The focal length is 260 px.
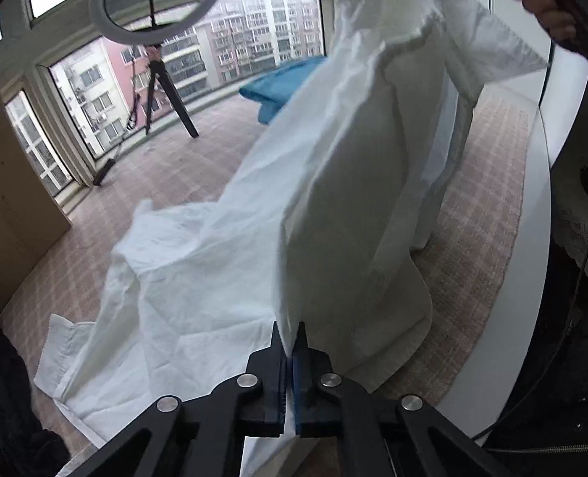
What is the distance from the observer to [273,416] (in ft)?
0.195

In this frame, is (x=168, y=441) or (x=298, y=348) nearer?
(x=168, y=441)

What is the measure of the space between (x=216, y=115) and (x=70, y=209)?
36.2cm

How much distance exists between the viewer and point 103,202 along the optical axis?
1.187 ft

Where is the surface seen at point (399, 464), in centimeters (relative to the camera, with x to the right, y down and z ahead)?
(2.8, 5.8, 4.4)

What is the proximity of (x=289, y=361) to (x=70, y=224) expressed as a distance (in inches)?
18.85

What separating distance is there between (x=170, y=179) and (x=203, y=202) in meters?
0.098

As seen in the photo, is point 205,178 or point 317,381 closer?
point 317,381

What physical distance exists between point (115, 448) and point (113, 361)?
216 millimetres

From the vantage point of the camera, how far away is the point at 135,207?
13.23 inches

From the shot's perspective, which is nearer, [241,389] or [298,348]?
[241,389]

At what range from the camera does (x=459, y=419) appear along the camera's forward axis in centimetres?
13.4

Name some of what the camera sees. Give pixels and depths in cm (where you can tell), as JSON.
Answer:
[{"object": "white garment", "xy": [219, 270]}, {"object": "checked pink cover", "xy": [193, 157], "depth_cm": 39.3}]

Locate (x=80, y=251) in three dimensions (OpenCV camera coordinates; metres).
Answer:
(-0.323, 0.012, 0.295)

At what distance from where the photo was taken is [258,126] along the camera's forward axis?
0.431 metres

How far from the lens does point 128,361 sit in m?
0.187

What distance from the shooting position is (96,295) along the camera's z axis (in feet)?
0.790

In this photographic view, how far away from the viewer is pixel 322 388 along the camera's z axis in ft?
0.222
